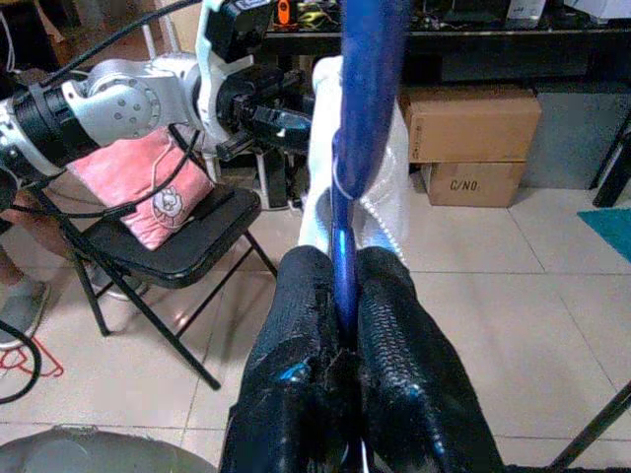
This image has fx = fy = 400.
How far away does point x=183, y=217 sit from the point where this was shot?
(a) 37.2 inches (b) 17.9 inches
a
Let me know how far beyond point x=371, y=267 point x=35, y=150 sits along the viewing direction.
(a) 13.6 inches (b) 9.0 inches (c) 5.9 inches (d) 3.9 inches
b
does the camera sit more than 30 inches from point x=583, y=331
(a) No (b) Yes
b
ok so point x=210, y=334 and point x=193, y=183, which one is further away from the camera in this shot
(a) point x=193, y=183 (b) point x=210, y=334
b
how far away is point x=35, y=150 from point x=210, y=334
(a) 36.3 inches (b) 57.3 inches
a
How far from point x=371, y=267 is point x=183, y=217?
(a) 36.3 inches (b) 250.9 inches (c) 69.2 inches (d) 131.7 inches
a
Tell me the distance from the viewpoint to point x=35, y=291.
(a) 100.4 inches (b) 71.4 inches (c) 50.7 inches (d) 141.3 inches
c
